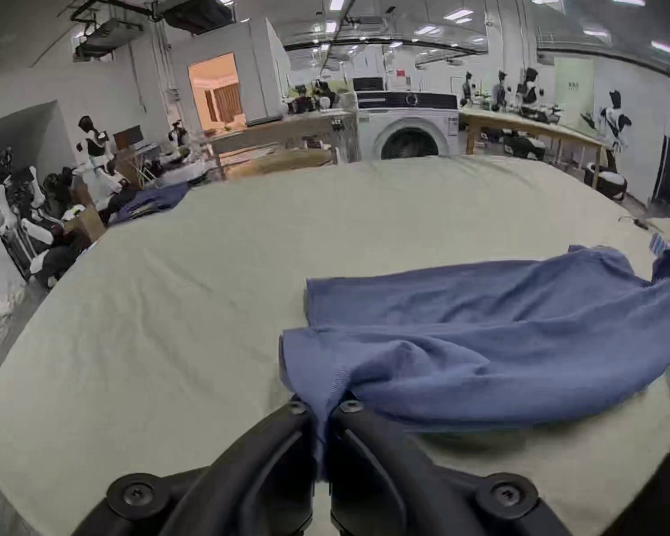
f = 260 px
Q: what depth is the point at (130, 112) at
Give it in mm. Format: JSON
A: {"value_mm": 3520}
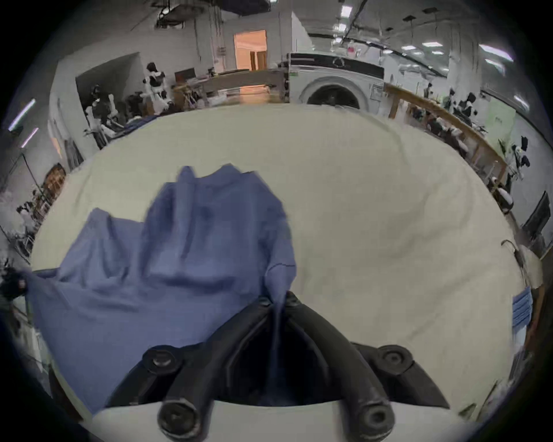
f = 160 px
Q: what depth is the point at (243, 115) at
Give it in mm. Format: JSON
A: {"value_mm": 457}
